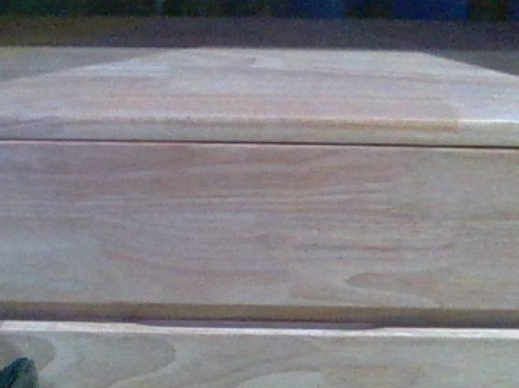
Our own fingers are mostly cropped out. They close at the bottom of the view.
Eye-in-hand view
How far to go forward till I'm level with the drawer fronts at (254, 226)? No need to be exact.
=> ~30cm.
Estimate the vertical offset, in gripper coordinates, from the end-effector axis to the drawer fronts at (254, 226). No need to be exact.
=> 14cm down.
